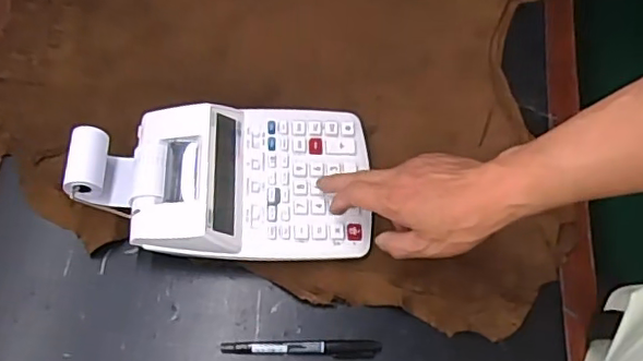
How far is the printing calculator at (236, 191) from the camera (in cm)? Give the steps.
Opposite edges: (64, 169), (368, 169)
Actual size across the view ~ 28.8 cm
Size in pixels = 368 - 64 = 304 px
Focal length ~ 610 px
Distance from the camera = focal length * actual size / size in pixels = 610 * 28.8 / 304 = 57.8 cm
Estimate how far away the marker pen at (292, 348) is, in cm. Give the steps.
Opposite edges: (220, 348), (382, 348)
Actual size across the view ~ 14.3 cm
Size in pixels = 382 - 220 = 162 px
Distance from the camera = focal length * actual size / size in pixels = 610 * 14.3 / 162 = 53.8 cm
